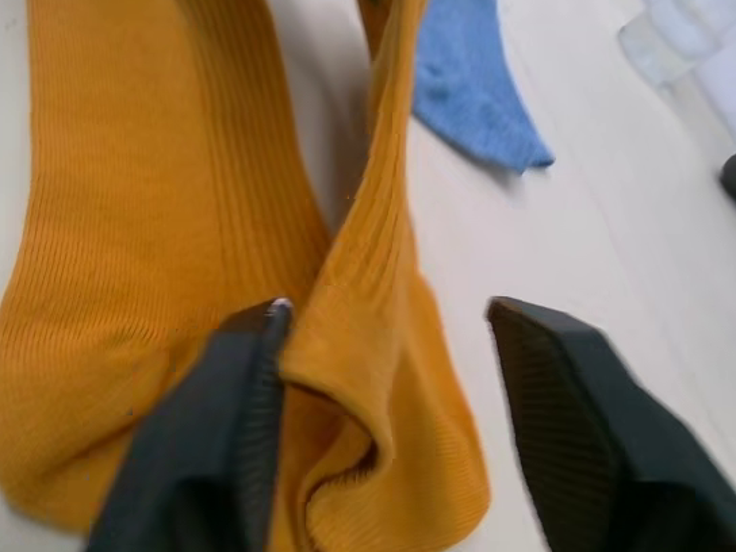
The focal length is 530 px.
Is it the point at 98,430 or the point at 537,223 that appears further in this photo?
the point at 537,223

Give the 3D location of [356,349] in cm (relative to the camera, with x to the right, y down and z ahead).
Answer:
(-0.2, 1.2, 8.8)

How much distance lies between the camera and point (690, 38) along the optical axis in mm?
459

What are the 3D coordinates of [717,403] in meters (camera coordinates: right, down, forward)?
(0.185, 0.067, 0.285)

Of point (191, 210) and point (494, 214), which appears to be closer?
point (191, 210)

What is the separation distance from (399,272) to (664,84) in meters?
0.511

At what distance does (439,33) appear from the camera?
256 mm

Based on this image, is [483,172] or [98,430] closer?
[98,430]

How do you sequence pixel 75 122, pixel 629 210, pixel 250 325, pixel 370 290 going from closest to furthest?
pixel 250 325, pixel 370 290, pixel 75 122, pixel 629 210

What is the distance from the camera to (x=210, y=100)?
0.154 meters

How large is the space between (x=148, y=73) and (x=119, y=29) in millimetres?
17

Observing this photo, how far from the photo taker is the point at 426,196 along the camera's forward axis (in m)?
0.202

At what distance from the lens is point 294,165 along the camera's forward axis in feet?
0.534

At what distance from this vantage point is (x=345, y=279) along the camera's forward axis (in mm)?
98

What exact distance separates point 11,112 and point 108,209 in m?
0.034

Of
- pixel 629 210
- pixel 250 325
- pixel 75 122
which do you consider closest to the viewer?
pixel 250 325

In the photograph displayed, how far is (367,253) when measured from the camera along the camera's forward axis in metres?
0.103

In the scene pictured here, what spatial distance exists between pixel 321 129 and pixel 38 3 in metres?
0.089

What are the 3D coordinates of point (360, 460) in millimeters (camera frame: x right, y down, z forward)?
(-2, 35, 101)

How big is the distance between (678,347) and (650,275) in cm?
4.2

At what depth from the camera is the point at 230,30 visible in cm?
17.2

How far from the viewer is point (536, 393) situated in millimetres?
80

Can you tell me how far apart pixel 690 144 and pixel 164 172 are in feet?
1.695
